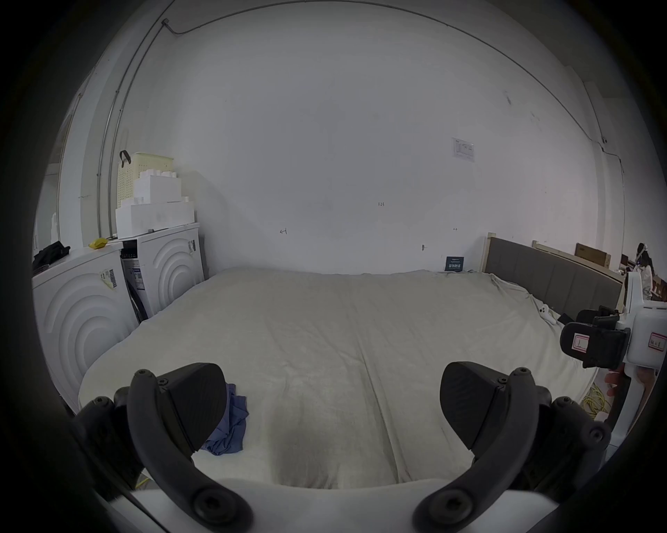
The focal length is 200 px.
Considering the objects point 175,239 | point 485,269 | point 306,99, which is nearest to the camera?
point 175,239

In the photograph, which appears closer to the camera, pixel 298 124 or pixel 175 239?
pixel 175 239

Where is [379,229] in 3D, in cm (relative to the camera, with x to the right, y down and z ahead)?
(30.9, -25.3, 130.0)

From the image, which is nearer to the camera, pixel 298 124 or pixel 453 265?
pixel 298 124

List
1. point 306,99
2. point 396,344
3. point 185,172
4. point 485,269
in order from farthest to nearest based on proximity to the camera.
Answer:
point 485,269 → point 185,172 → point 306,99 → point 396,344

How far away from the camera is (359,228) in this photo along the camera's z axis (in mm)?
1293

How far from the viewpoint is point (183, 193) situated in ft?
3.803

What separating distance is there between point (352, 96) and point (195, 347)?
163.5 cm

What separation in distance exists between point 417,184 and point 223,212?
1.377 m

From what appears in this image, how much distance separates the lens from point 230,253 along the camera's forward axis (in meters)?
1.309

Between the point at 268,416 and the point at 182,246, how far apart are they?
3.592 ft

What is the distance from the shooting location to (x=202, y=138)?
105.5 centimetres

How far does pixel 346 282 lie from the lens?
111.8 centimetres

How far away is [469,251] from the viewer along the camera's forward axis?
1358 millimetres

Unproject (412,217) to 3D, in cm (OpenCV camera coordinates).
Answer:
(54.6, -35.0, 128.1)

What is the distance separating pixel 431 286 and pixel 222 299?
43.90 inches

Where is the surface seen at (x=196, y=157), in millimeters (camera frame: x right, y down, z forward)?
(-1032, -823, 1095)

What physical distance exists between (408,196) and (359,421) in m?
1.303

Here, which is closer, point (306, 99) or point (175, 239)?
point (175, 239)

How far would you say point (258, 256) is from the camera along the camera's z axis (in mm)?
1322

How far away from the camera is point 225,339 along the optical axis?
55.9 centimetres

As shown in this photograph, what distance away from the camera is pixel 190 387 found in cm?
5.4

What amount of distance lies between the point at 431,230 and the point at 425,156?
542mm
